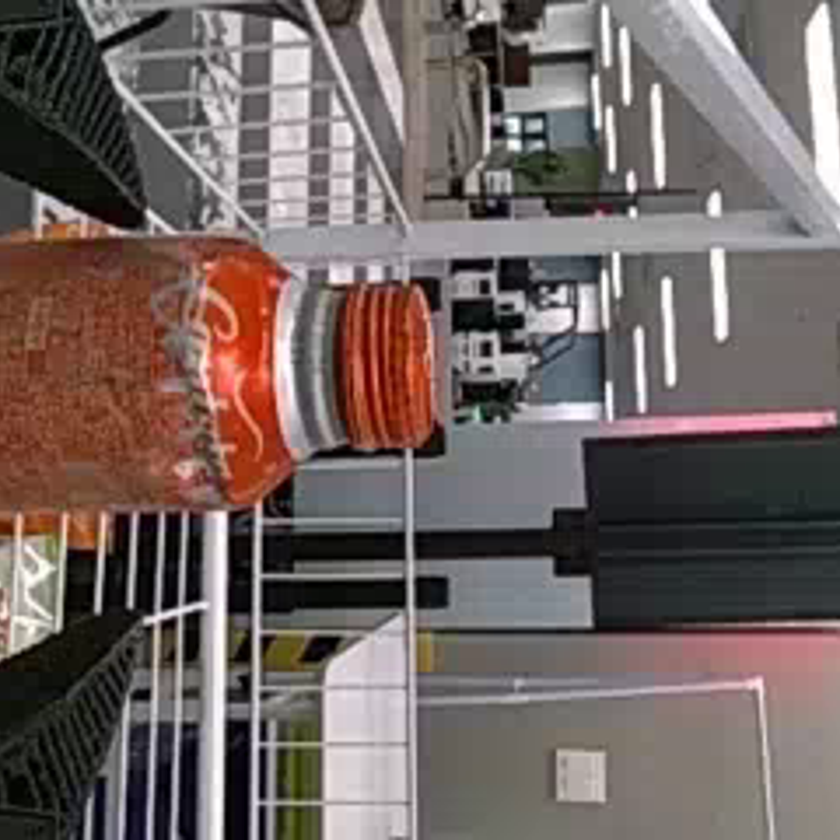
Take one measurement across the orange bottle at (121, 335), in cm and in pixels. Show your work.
Physical span: about 6.0 cm
Opposite edges: (119, 239), (125, 505)
Span in the image = sqrt((125 - 119)^2 + (505 - 239)^2) = 266 px
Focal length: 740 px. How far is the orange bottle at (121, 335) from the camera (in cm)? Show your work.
Distance = focal length * physical span / span in the image = 740 * 6.0 / 266 = 16.7 cm
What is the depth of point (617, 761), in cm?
178.6
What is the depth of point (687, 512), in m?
1.255
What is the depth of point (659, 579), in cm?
125.9
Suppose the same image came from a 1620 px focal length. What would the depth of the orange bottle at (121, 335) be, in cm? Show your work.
Distance = focal length * physical span / span in the image = 1620 * 6.0 / 266 = 36.5 cm
